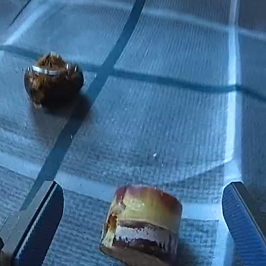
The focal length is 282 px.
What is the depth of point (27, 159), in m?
0.161
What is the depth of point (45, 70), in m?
0.185
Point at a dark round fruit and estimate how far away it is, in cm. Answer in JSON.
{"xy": [53, 82], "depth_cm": 18.2}
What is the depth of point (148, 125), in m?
0.185
